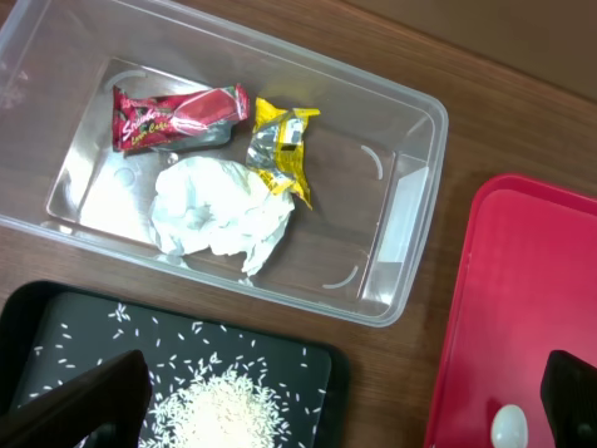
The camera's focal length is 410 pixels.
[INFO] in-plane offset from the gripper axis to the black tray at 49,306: Left: 253 mm / down: 139 mm
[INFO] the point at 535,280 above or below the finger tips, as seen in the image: Above
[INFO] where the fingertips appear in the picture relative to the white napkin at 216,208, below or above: Below
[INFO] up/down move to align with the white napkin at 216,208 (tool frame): Down: 69 mm
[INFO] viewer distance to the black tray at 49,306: 341 mm
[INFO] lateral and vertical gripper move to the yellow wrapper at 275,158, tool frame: Left: 64 mm / down: 30 mm
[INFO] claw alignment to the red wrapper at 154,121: Left: 167 mm / up: 1 mm
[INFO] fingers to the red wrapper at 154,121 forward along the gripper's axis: 281 mm
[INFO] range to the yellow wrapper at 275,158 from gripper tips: 278 mm
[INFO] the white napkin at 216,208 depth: 351 mm
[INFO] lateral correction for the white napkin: Left
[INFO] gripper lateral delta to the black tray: Left: 253 mm
